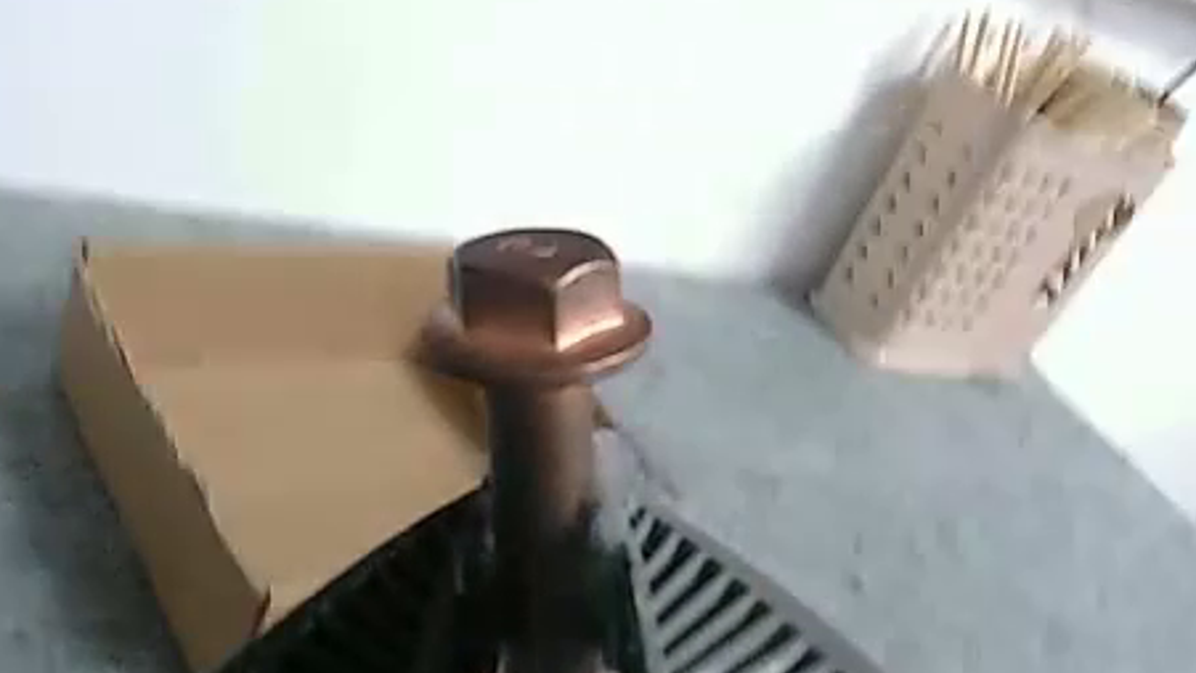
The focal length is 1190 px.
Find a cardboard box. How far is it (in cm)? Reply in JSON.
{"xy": [266, 433], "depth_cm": 41.0}
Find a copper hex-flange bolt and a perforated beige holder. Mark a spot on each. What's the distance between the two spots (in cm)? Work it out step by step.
Copper hex-flange bolt: pixel (537, 321), depth ~ 10.8 cm
Perforated beige holder: pixel (995, 210), depth ~ 66.3 cm
Difference in the image plane ~ 24.5 cm
Depth difference = 66.3 - 10.8 = 55.5 cm
Straight-line distance = sqrt(difference in the image plane**2 + depth difference**2) = sqrt(24.5**2 + 55.5**2) = 60.7 cm
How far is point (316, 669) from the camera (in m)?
0.103
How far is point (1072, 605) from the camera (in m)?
0.561
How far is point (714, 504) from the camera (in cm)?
49.9
